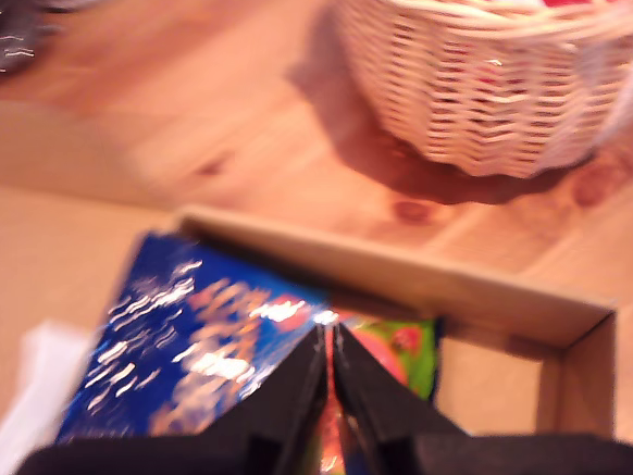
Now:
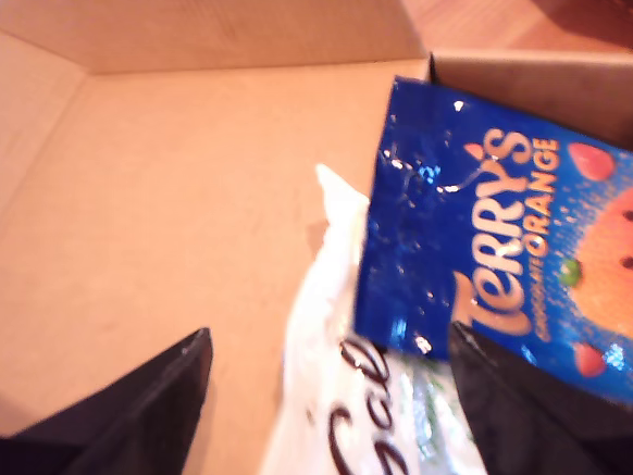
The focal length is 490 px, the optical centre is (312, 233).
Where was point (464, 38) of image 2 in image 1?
[264, 159]
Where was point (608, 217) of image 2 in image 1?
hidden
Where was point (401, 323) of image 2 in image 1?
hidden
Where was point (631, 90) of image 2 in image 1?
[331, 252]
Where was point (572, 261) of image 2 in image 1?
hidden
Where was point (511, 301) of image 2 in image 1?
hidden
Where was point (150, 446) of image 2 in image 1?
on the gripper
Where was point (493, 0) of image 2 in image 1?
[293, 125]
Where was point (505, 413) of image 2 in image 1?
on the gripper
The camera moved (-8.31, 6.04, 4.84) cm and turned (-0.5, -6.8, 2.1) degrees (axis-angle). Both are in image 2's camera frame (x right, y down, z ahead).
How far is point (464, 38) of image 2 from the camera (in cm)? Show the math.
Match in image 1: (264, 159)
Lens distortion: small
Without the rotation = (264, 159) rotated by (0.5, 6.8, -2.1) degrees = (320, 156)
Parallax in x = 320 - 464 = -144 px
Pixels from centre = 320 - 312 = 8 px
Depth = (focal length * move right - pixels from centre * move ahead) / parallax = (490 * (-8.31) - 8 * 4.84) / (-144) = (-4071.9 - 38.72) / (-144) = -4110.62 / (-144) = 28.5 cm
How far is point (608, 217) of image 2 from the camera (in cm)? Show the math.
Match in image 1: hidden, so can't triangulate
Depth by eye ~ 17.3 cm
